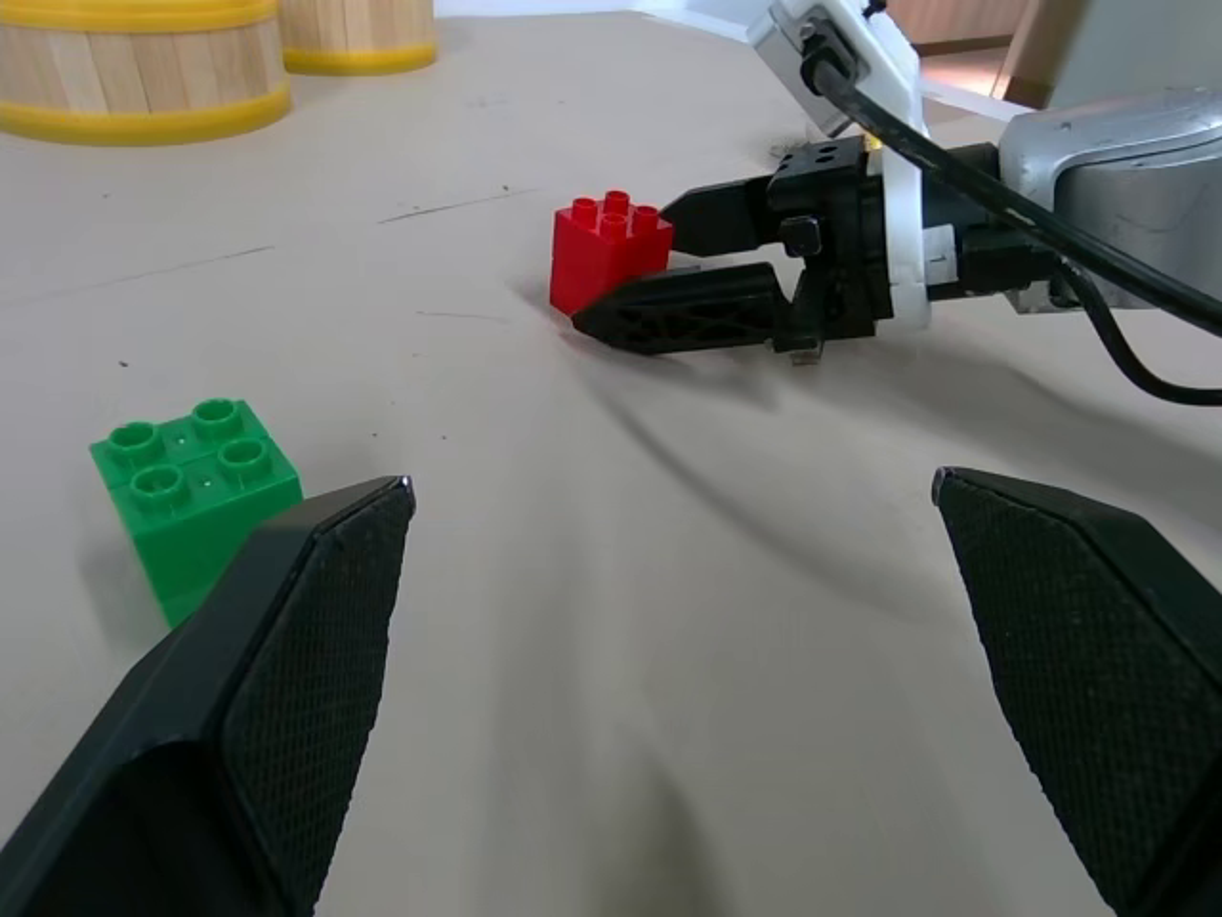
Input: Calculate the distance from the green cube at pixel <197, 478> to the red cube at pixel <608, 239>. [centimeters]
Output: About 14.8 cm
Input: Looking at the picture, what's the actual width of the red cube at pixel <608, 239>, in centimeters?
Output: About 4.3 cm
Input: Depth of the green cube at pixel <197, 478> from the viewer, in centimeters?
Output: About 15.2 cm
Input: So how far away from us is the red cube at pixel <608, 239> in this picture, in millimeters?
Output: About 249 mm
